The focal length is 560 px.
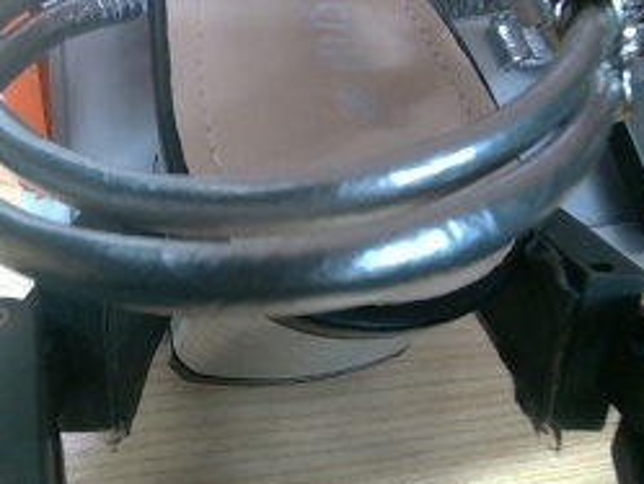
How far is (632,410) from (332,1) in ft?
0.230

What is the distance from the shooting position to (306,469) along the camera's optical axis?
0.392 ft

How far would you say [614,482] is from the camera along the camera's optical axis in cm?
13.9

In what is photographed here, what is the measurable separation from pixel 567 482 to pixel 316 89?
0.370 feet

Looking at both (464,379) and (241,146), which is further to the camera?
(464,379)

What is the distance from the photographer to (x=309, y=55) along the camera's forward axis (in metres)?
0.079

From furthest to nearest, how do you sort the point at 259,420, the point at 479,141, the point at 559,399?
1. the point at 259,420
2. the point at 559,399
3. the point at 479,141

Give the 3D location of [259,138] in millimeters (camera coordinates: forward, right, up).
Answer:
(72, -8, 13)

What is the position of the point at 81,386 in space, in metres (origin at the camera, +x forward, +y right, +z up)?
(0.076, -0.033, -0.020)

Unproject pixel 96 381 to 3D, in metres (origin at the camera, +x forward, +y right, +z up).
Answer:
(0.075, -0.031, -0.019)

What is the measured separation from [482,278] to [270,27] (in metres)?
0.047

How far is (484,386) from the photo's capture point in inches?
5.46

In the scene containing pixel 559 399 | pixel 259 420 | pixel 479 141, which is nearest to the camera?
pixel 479 141

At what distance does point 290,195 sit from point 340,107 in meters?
0.028

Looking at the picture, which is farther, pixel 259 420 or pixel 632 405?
pixel 259 420

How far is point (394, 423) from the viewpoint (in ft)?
0.423

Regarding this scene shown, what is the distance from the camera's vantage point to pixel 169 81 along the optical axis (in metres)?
0.075

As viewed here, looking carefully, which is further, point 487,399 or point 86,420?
point 487,399

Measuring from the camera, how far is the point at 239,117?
2.89 inches

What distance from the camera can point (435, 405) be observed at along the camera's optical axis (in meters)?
0.133

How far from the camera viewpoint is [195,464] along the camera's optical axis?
113 mm

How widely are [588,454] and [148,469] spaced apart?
103 millimetres

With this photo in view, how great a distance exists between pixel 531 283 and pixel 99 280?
6.2cm
